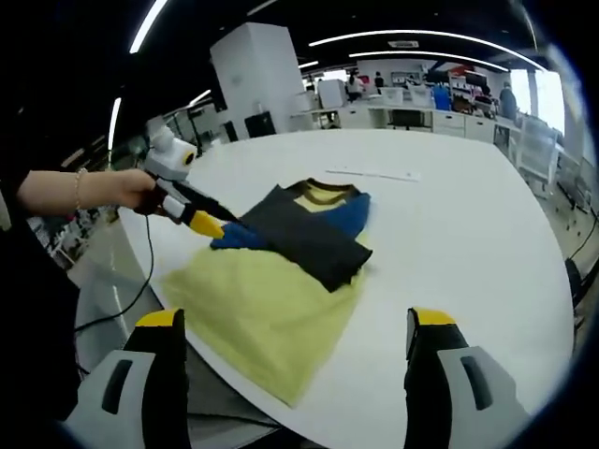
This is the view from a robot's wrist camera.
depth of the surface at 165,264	0.422 m.
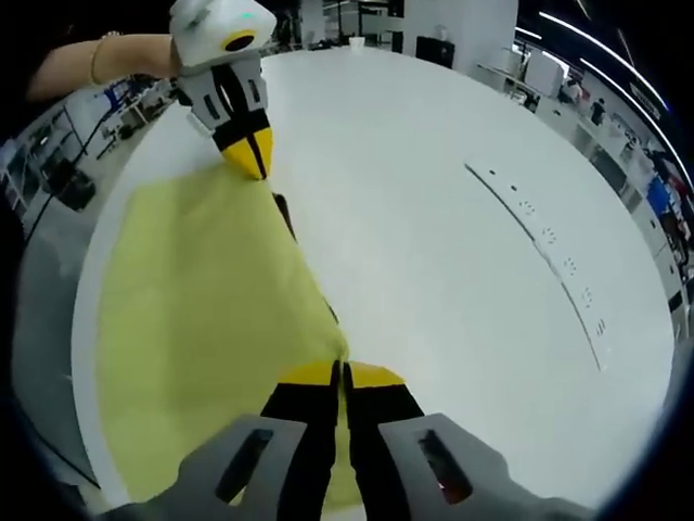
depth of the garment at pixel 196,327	0.130 m.
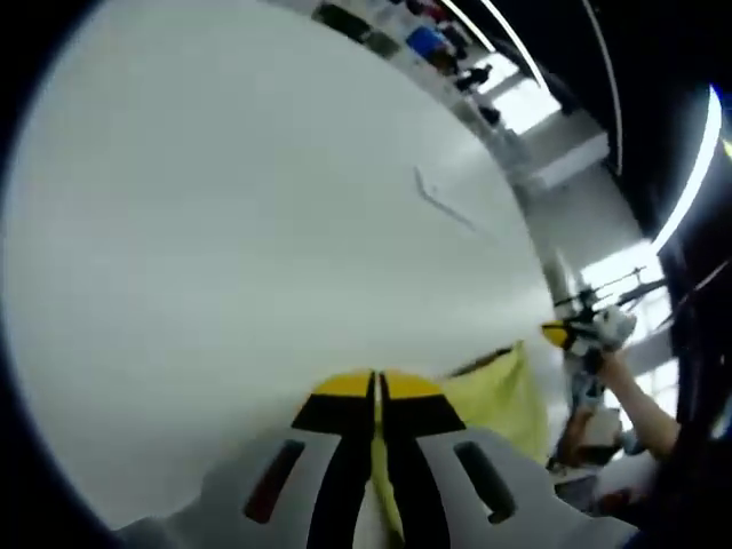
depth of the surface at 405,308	0.216 m.
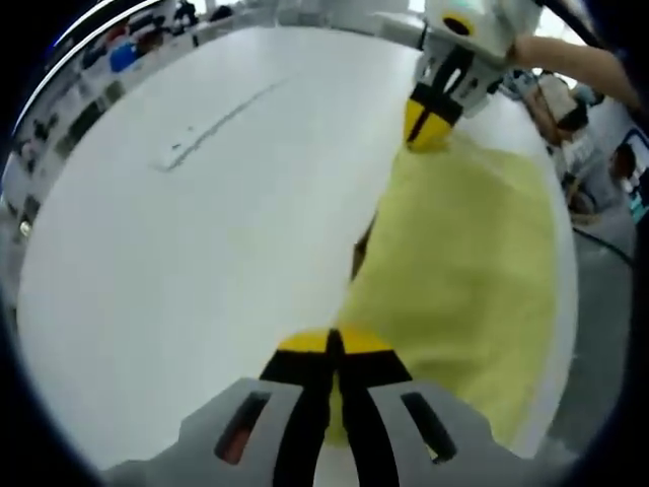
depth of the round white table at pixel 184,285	0.134 m.
